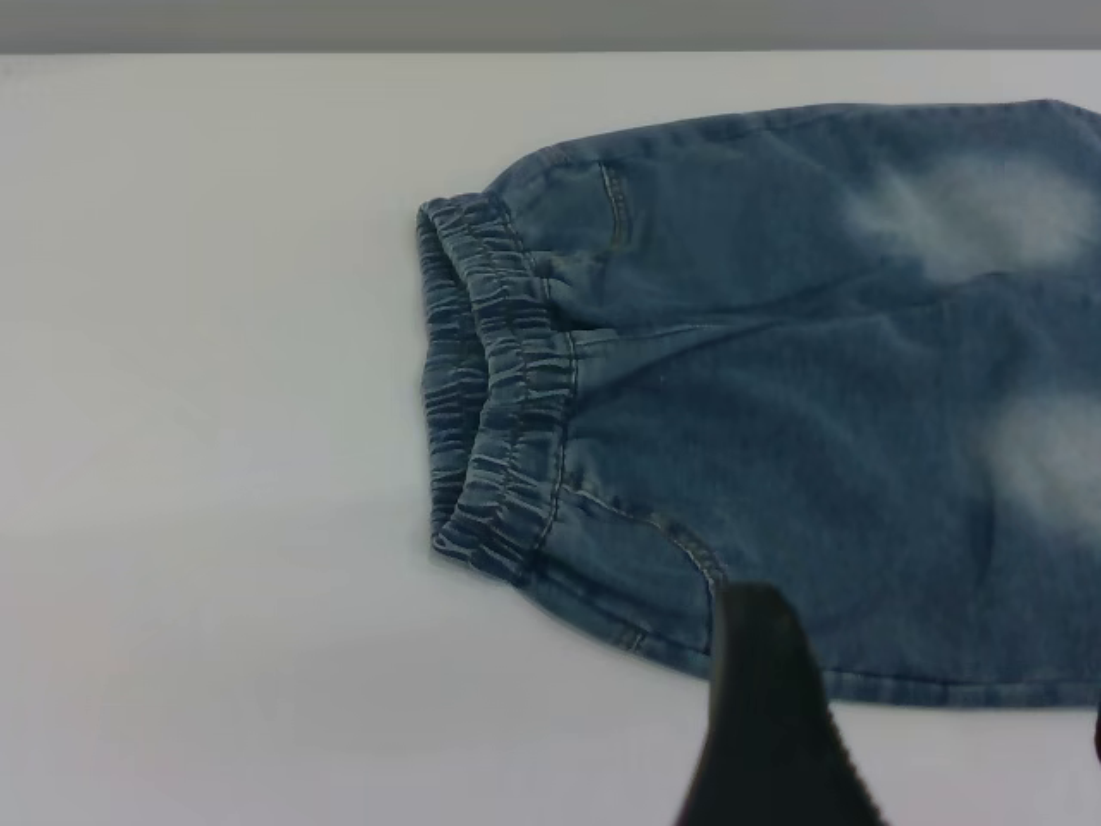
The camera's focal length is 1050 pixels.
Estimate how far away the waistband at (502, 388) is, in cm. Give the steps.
Real span ≈ 7.5 cm
Endpoints: (423, 391), (573, 386)
Span in the image = √((573 − 423)² + (391 − 386)²) = 150 px
Distance = focal length × real span / span in the image = 1050 × 7.5 / 150 = 52.5 cm
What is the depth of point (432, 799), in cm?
41.4
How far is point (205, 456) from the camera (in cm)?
49.5
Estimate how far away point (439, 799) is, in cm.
41.4
